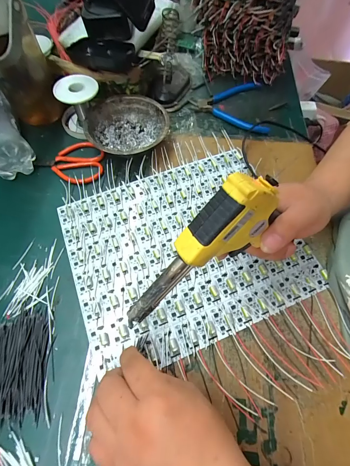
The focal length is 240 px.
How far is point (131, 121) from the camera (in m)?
0.38
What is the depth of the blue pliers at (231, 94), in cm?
44.5
